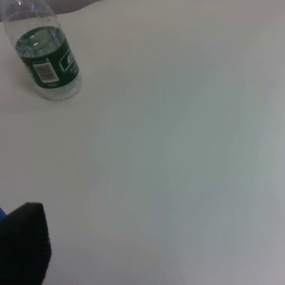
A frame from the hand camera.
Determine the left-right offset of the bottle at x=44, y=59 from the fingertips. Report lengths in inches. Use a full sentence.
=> The horizontal offset in the image from the tool tip to the bottle at x=44, y=59 is 6.5 inches left.
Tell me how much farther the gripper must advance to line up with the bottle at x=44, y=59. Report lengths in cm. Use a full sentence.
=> The forward distance from the fingertips along the approach axis to the bottle at x=44, y=59 is 31.3 centimeters.
